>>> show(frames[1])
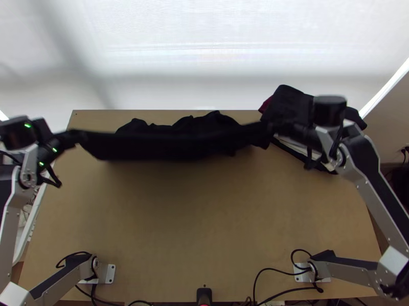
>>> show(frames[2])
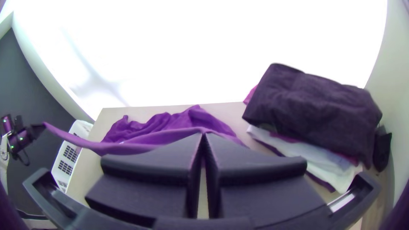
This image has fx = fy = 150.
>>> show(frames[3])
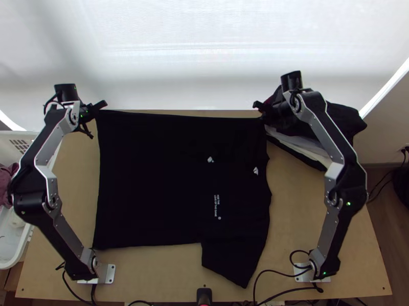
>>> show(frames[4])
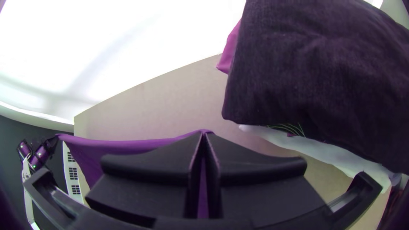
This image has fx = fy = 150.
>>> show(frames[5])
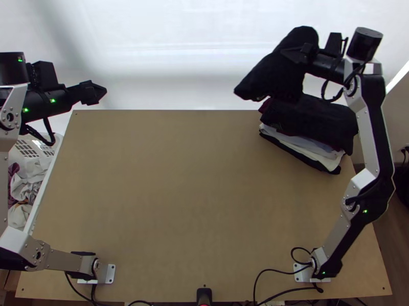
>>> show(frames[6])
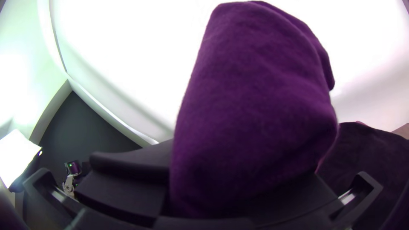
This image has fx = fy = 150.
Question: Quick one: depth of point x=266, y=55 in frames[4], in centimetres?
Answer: The depth is 10.0 cm.

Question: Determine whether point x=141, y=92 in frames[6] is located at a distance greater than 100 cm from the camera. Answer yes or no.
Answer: no

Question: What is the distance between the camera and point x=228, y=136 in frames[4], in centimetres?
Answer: Roughly 24.7 cm.

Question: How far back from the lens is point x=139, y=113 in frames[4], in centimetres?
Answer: About 33.9 cm from the camera.

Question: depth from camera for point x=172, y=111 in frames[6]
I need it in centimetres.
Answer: The depth is 63.4 cm.

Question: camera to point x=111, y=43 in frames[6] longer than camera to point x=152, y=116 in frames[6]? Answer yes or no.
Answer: no

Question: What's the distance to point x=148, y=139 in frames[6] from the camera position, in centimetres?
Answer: Around 127.7 cm.

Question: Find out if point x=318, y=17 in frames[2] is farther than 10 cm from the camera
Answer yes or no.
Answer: yes

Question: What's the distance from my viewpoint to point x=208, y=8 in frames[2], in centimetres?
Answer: It's 35.9 cm away.

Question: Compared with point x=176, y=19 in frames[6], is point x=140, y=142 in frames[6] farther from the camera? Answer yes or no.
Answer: yes

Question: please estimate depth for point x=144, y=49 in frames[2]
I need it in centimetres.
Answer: Its depth is about 49.3 cm.

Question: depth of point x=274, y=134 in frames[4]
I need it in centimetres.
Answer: I'd estimate 15.5 cm.

